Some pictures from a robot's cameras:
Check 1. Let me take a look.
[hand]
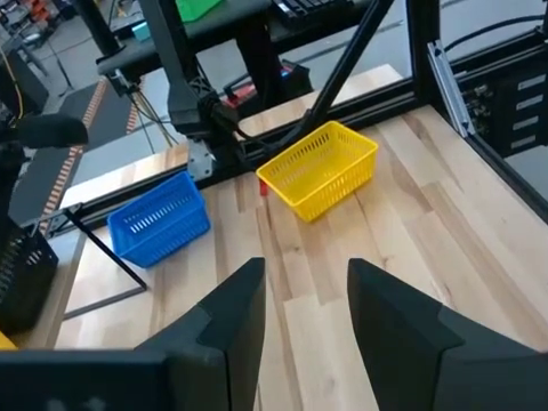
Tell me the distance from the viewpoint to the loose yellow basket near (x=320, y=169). 60.2cm
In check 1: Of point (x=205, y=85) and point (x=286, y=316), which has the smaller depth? point (x=286, y=316)
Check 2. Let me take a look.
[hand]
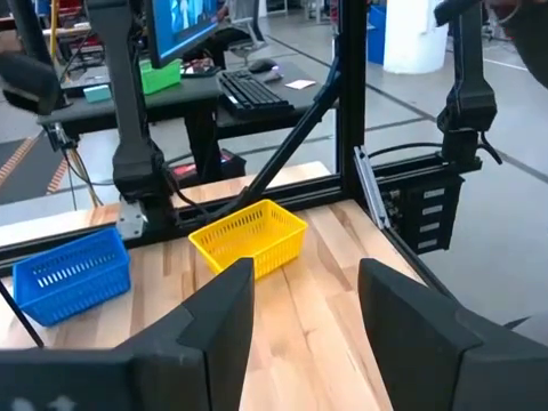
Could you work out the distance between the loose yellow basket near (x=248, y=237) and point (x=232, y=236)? 3.0cm
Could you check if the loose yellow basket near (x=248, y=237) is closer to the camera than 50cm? no
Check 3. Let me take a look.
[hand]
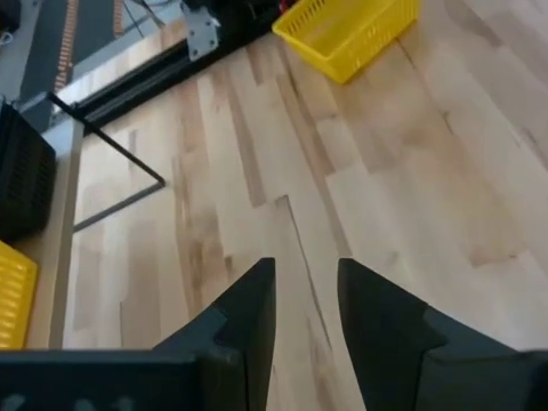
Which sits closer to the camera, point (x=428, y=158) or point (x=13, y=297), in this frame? point (x=13, y=297)
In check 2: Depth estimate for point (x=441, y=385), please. 6.3cm
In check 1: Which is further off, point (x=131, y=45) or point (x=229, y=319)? point (x=131, y=45)
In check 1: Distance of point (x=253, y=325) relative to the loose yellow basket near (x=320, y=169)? 53.5cm
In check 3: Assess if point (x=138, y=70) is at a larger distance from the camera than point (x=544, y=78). yes
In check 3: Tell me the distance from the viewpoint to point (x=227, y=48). 55.7cm
